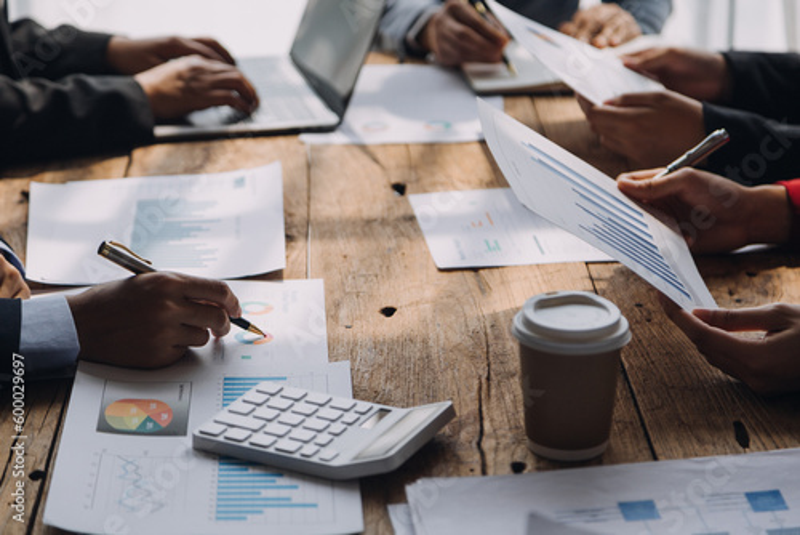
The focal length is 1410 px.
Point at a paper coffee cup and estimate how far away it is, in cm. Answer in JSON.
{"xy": [568, 372], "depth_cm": 102.8}
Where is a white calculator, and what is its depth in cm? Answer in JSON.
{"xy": [320, 433], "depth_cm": 108.0}
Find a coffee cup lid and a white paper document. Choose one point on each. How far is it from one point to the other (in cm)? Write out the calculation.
Coffee cup lid: pixel (570, 324), depth ≈ 102.6 cm
White paper document: pixel (159, 226), depth ≈ 146.5 cm
Gap in the image plane ≈ 38.4 cm
Depth gap = 146.5 - 102.6 = 43.9 cm
Total distance = sqrt(gap in the image plane^2 + depth gap^2) = sqrt(38.4^2 + 43.9^2) = 58.3 cm
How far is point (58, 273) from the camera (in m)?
1.37
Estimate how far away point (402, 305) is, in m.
1.31
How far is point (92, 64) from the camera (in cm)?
191.8
